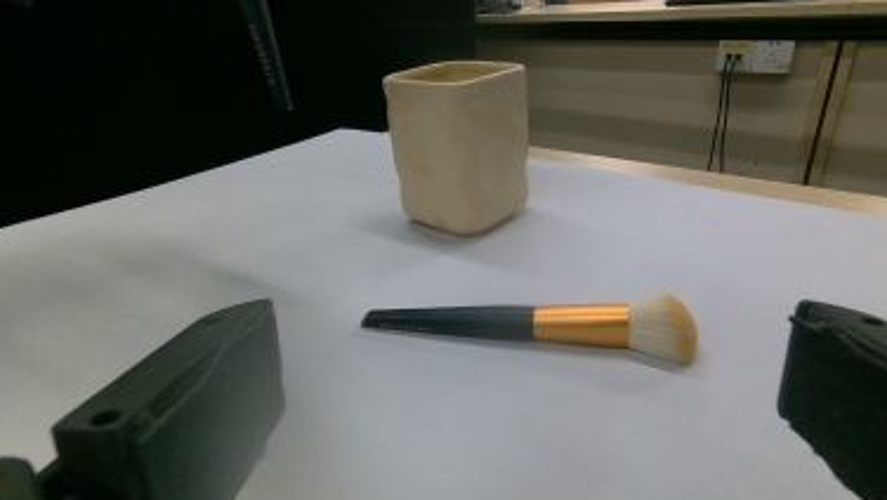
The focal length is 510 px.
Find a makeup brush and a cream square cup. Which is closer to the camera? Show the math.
Makeup brush: pixel (647, 324), depth ≈ 23.9 cm
Cream square cup: pixel (456, 104), depth ≈ 32.1 cm
Compare the depths: 23.9 < 32.1
Answer: makeup brush
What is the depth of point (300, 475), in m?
0.201
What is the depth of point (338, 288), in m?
0.326
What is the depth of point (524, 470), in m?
0.196
